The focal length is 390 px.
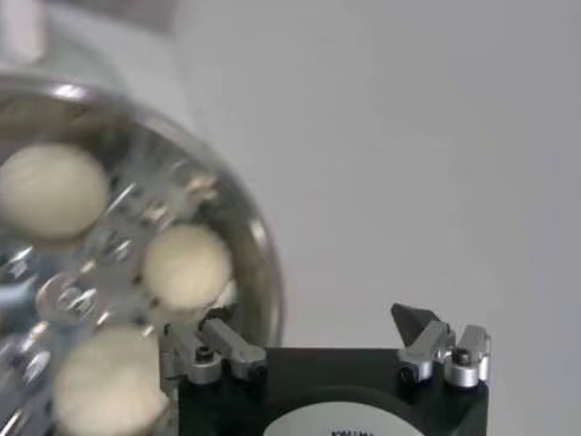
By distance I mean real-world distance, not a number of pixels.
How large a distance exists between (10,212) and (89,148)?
9.3 cm

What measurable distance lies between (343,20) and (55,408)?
1.475 ft

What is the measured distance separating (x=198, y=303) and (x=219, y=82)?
413 millimetres

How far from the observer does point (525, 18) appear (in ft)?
1.15

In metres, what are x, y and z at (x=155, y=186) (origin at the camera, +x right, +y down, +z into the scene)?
(-0.135, -0.031, 0.392)

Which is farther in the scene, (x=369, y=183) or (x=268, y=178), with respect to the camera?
(x=268, y=178)

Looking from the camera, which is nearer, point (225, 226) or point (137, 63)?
point (225, 226)

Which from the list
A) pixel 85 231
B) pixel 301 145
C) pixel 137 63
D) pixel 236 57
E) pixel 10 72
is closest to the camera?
pixel 10 72

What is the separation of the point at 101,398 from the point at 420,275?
0.29m

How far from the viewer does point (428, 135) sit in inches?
15.06

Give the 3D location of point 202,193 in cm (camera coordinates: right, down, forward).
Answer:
(-7.5, -2.1, 33.6)

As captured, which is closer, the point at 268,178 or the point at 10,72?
the point at 10,72

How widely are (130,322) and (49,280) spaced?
0.223ft

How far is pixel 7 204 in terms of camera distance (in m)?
0.30

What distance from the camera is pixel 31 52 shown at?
0.50 m

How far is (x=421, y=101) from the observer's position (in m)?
0.39

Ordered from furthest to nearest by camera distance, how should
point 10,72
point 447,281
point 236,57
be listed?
point 236,57 > point 447,281 > point 10,72

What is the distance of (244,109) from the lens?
1.897 ft

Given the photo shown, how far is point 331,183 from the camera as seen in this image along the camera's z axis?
17.97 inches

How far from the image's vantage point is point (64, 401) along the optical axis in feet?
0.85

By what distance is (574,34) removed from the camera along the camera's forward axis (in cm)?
33.5

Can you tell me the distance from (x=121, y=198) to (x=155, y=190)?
0.115 ft

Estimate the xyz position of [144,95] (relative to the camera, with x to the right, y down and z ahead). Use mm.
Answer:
(-244, -206, 656)
